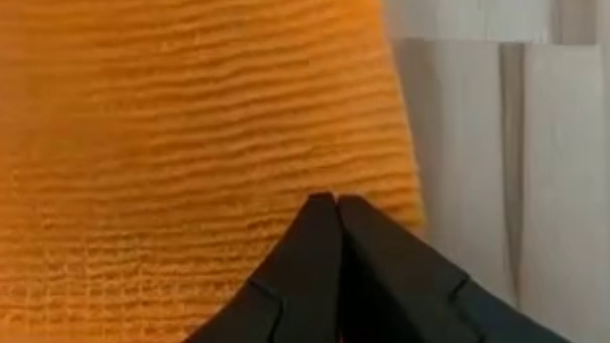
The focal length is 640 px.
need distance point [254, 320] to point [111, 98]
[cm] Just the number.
4.3
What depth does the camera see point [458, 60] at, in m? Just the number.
0.094
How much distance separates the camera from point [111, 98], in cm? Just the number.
9.2
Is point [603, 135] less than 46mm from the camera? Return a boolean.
false
